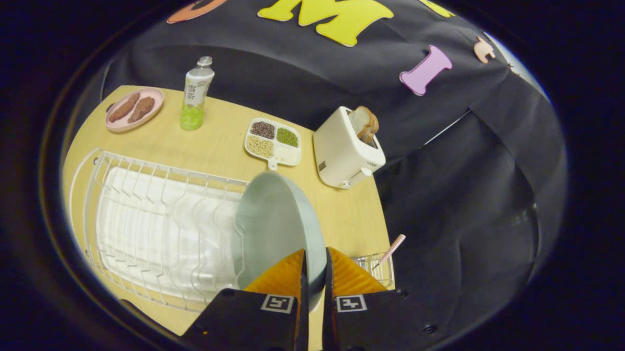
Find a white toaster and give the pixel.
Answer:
[344, 152]

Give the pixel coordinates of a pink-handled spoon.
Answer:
[392, 249]

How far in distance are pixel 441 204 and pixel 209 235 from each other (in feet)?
3.01

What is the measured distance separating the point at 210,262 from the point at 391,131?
88.0 cm

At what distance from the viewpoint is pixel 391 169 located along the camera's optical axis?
0.97 meters

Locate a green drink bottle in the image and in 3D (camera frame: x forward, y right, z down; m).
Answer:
[195, 94], at (0.266, -0.260, -0.210)

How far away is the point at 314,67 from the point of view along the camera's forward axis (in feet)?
1.54

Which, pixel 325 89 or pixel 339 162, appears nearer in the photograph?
pixel 339 162

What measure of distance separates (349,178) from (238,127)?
0.39 meters

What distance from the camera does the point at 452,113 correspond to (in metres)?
0.60

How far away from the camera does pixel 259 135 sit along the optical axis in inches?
19.09

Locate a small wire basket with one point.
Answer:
[379,269]

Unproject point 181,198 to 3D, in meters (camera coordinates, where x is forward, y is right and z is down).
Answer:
(0.266, -0.267, 0.048)

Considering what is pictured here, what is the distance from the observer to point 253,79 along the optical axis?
1.567 feet

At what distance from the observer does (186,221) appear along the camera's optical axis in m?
0.25

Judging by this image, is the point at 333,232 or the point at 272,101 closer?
the point at 333,232

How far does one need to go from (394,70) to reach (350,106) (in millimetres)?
261

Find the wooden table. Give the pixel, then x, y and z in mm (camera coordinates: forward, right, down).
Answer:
(344, 210), at (517, 101, 126)

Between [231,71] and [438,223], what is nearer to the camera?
[231,71]

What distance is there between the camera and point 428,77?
465mm

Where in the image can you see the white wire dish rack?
[153,226]

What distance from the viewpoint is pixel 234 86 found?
1.580 feet

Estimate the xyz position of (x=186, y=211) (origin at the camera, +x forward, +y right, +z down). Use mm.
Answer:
(262, -250, 77)
